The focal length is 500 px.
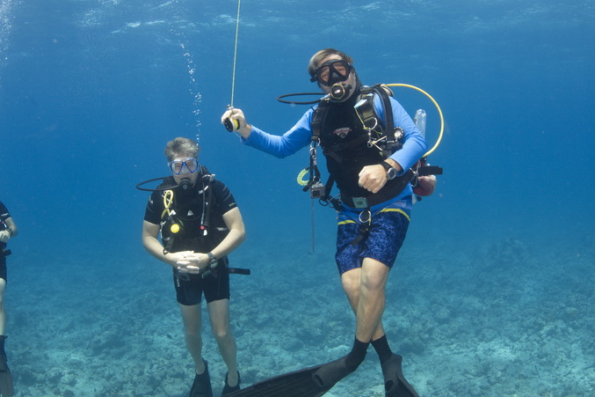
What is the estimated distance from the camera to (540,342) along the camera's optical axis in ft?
44.2

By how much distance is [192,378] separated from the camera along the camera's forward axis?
1128 centimetres

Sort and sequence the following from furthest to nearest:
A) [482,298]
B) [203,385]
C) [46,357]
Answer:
[482,298]
[46,357]
[203,385]

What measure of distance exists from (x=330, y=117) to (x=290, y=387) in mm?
2481

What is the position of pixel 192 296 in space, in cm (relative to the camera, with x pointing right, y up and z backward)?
(-127, -117, -599)

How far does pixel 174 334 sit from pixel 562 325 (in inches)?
430

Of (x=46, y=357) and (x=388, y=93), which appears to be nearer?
(x=388, y=93)

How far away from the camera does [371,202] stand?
4.67 metres

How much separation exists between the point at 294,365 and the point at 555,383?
5.97 meters

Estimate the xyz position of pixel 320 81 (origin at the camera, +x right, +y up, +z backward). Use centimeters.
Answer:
(21, 109, -461)

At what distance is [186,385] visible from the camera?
11079 millimetres

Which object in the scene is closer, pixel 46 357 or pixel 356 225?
pixel 356 225

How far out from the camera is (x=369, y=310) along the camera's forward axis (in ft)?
14.1

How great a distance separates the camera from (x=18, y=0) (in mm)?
24078

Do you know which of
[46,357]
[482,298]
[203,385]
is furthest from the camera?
[482,298]

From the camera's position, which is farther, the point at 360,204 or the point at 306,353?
the point at 306,353

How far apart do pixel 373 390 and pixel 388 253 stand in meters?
7.74

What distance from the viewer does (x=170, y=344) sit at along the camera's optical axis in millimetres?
13675

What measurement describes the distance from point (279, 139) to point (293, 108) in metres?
64.2

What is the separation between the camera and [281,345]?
13.7 metres

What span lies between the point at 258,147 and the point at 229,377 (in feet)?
10.00

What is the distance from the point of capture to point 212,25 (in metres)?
30.5

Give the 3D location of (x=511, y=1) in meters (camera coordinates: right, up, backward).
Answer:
(11.60, 10.68, -27.16)
